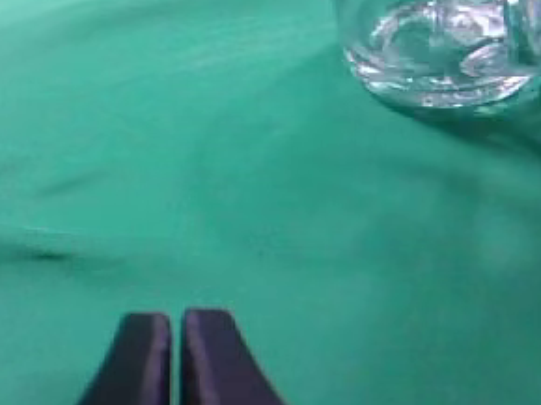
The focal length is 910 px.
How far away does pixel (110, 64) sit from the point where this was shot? 15.4 inches
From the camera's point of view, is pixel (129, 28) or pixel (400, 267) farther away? Pixel (129, 28)
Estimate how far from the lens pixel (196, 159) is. 13.5 inches
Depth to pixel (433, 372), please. 10.6 inches
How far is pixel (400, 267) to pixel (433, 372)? 1.5 inches
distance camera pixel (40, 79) 15.3 inches
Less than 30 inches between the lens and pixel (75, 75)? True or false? True
